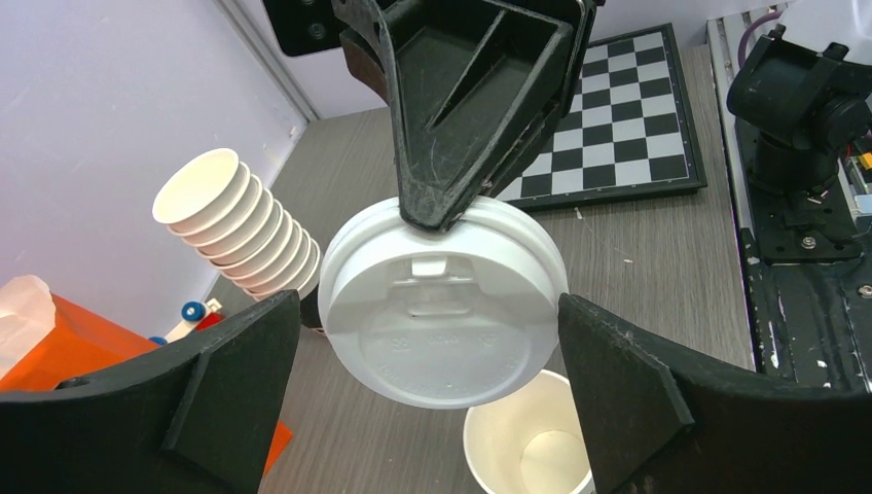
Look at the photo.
Depth estimate for the cup at 524,452, please. Round it. Answer: 38 cm
Sideways move to line up with the checkerboard at 619,154, please. Round it. Answer: 22 cm right
Please estimate how far the checkerboard at 619,154 lies ahead of the gripper tips along its pointing axis. Round it. Answer: 33 cm
Robot, how far are your fingertips from the lid at 437,301? Round it. Answer: 1 cm
If you want to line up with the cup at 524,452, is it a left or a right move? Answer: right
